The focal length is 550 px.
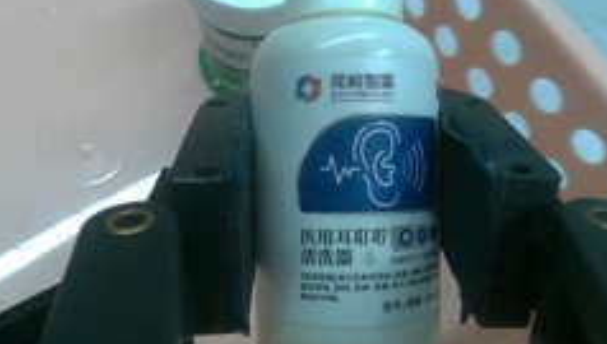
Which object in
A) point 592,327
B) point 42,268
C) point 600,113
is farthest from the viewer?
point 42,268

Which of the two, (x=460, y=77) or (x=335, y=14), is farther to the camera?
(x=460, y=77)

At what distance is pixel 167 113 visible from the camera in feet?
0.631

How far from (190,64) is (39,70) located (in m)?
0.052

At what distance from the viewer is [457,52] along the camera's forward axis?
149 millimetres

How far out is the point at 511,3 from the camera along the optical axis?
0.125 metres

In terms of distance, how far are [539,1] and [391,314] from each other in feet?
0.253

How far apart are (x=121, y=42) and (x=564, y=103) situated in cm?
15.1

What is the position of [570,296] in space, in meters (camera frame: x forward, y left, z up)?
(0.070, -0.034, -0.016)

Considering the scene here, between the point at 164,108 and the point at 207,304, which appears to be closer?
the point at 207,304

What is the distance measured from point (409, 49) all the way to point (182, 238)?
0.049 m

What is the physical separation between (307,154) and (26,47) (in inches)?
5.91

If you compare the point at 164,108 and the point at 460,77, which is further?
the point at 164,108

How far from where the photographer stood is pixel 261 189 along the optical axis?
3.90 inches

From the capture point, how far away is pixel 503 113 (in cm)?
14.3

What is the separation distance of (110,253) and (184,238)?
0.012 m

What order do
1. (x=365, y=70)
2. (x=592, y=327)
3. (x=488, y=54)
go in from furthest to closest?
(x=488, y=54), (x=365, y=70), (x=592, y=327)

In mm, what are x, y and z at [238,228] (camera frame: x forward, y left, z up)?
(81, 9, -8)

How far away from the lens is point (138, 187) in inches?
7.16

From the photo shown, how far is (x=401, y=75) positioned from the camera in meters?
0.092

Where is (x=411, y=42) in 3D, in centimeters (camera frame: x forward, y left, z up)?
(9.5, -1.9, 2.2)

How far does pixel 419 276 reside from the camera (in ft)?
0.309

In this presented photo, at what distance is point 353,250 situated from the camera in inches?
3.58
